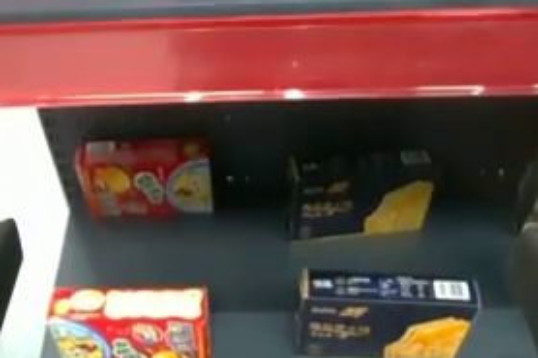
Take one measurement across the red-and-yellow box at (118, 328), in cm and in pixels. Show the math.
Actual span ≈ 14.9 cm
Edges: (49, 328), (208, 328)
Span in the image = 208 - 49 = 159 px
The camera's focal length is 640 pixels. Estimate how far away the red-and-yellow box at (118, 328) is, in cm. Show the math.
Distance = focal length * actual span / span in the image = 640 * 14.9 / 159 = 60.0 cm
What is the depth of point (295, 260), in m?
0.73
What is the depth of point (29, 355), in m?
1.21
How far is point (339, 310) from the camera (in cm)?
60.2
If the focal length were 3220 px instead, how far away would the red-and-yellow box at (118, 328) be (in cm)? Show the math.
Distance = focal length * actual span / span in the image = 3220 * 14.9 / 159 = 301.7 cm
